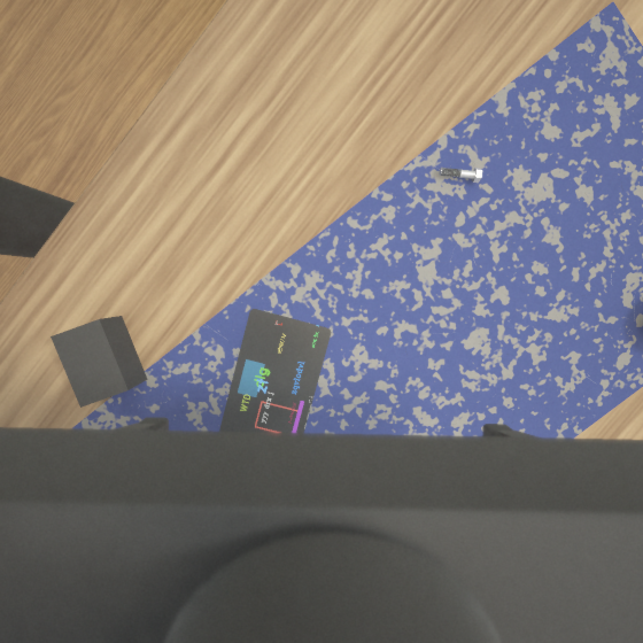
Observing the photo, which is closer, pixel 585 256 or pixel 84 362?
pixel 84 362

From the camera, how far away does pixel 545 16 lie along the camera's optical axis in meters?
0.25

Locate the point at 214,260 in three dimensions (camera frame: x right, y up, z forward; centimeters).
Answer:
(-6.9, 3.9, 26.1)

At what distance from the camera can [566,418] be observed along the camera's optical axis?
0.27 meters

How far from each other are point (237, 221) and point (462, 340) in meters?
0.16

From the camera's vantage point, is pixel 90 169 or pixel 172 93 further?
pixel 90 169

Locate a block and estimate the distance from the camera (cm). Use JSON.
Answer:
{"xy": [99, 359], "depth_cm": 23.4}

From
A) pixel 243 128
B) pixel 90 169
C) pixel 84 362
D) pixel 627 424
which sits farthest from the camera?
pixel 90 169

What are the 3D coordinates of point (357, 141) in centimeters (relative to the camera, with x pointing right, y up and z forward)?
(2.3, 11.3, 25.7)

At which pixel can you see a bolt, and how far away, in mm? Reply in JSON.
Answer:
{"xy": [463, 173], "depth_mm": 252}

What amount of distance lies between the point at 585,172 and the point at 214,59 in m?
0.24

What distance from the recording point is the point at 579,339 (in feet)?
0.88

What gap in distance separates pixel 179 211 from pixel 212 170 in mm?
33

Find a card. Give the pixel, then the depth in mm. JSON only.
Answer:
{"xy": [274, 374], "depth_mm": 265}

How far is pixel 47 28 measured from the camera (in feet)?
3.07

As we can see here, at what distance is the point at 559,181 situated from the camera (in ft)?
0.85

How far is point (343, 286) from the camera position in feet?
0.86

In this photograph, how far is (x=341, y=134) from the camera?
0.840 feet

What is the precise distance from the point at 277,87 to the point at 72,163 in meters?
0.93

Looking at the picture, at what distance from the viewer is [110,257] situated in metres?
0.26
